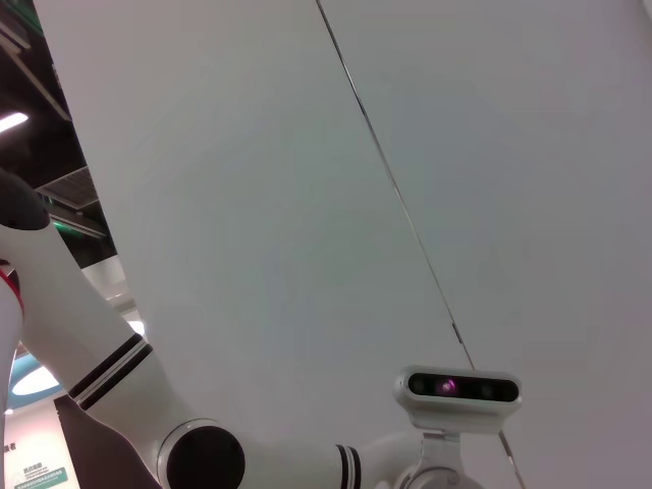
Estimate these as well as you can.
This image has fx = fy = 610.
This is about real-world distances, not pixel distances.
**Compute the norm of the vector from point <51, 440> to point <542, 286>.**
Measured in 3D, the distance from point <51, 440> to point <542, 286> is 205.3 inches.

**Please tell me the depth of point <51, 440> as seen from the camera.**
From the lens, point <51, 440> is about 199.3 inches away.

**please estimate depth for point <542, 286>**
Point <542, 286> lies at roughly 30.7 inches from the camera.

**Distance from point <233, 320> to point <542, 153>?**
From point <542, 153> to point <233, 320> it is 17.9 inches.

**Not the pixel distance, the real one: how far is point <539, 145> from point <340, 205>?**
A string stretched from point <539, 145> to point <340, 205> would measure 10.3 inches.

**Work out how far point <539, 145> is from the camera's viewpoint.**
Judging by eye, point <539, 145> is 30.6 inches from the camera.

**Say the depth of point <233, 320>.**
The depth at point <233, 320> is 32.8 inches.

